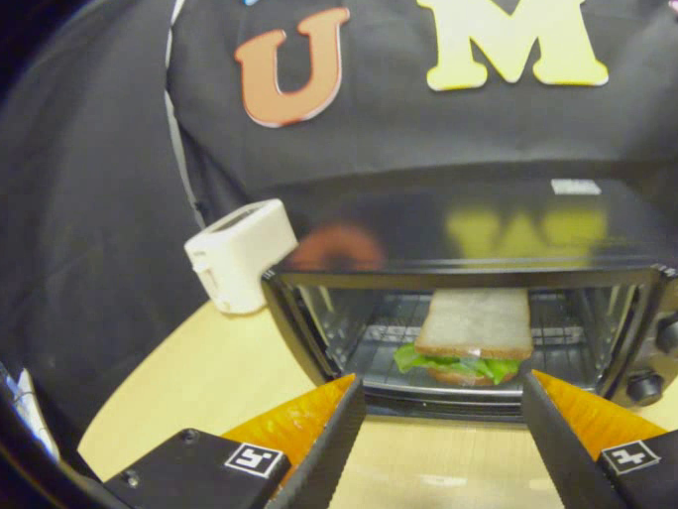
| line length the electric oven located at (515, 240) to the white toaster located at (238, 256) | 45.4 centimeters |
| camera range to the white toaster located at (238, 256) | 54.3 centimeters |
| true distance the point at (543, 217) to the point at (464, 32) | 48.2 centimeters |
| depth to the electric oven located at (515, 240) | 21.0 centimeters |
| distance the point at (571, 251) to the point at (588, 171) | 42.3 centimeters |
